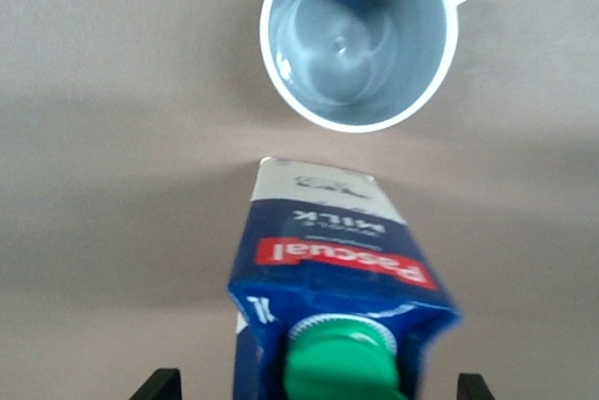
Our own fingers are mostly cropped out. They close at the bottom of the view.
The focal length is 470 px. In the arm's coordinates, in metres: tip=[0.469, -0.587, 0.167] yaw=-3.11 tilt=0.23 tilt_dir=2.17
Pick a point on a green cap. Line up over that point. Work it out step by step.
Green cap: pixel (341, 376)
Where the gripper would land: (319, 398)
Offset right in the picture ≈ 0.006 m
Offset up in the picture ≈ 0.027 m
Picture right, in the arm's axes = (cos(yaw), sin(yaw)) = (cos(-3.11), sin(-3.11)) = (-1.000, -0.032)
Picture up, in the arm's axes = (-sin(yaw), cos(yaw)) = (0.032, -1.000)
Move = offset right · picture right + offset up · picture up = 0.006 · (-1.000, -0.032) + 0.027 · (0.032, -1.000) = (-0.005, -0.027) m
New position = tip + move = (0.469, -0.587) + (-0.005, -0.027) = (0.464, -0.614) m
Length of the move = √((-0.005)² + (-0.027)²) = 0.027 m
Lined up before moving (within 0.02 m)? 0.027 ≥ 0.02, so no
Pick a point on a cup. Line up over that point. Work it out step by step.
Cup: pixel (360, 16)
Where the gripper would land: (319, 398)
Offset right in the picture ≈ 0.041 m
Offset up in the picture ≈ 0.146 m
Picture right, in the arm's axes = (cos(yaw), sin(yaw)) = (cos(-3.11), sin(-3.11)) = (-1.000, -0.032)
Picture up, in the arm's axes = (-sin(yaw), cos(yaw)) = (0.032, -1.000)
Move = offset right · picture right + offset up · picture up = 0.041 · (-1.000, -0.032) + 0.146 · (0.032, -1.000) = (-0.036, -0.147) m
New position = tip + move = (0.469, -0.587) + (-0.036, -0.147) = (0.433, -0.734) m
Length of the move = √((-0.036)² + (-0.147)²) = 0.151 m
Lined up before moving (within 0.02 m)? 0.151 ≥ 0.02, so no
